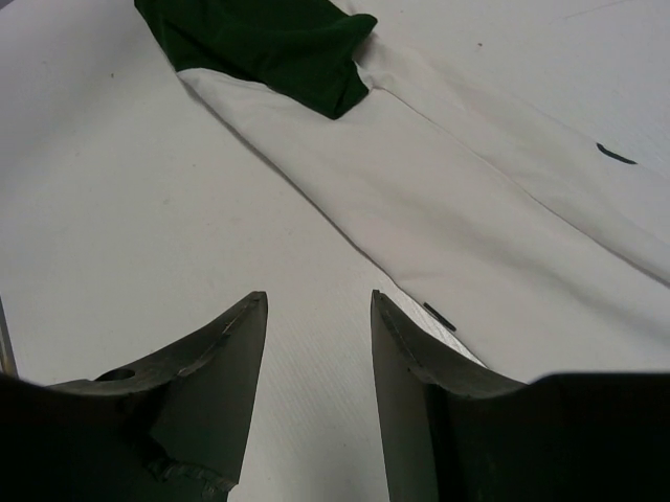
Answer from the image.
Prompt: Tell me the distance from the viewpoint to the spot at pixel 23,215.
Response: 17.6 inches

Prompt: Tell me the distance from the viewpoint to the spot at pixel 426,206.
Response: 13.1 inches

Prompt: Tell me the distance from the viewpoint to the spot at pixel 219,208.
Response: 15.1 inches

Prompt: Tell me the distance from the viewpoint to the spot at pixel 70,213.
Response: 16.9 inches

